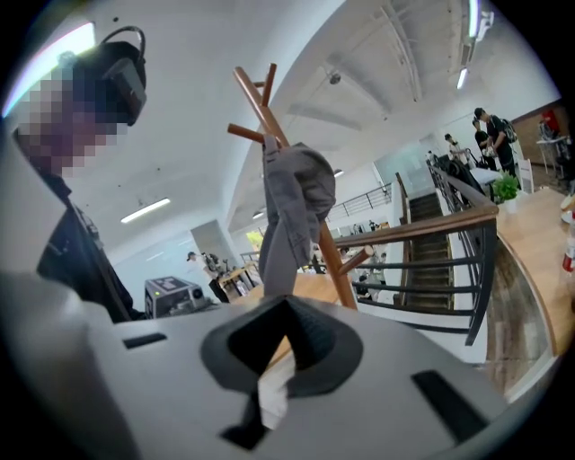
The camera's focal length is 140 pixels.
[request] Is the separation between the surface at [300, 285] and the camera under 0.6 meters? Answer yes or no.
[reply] no
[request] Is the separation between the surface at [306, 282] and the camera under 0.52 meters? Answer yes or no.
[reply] no
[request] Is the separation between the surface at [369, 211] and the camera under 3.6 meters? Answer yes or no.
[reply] no
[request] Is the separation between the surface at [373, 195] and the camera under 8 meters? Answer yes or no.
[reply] yes
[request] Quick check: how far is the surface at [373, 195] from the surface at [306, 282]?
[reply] 634.2 centimeters
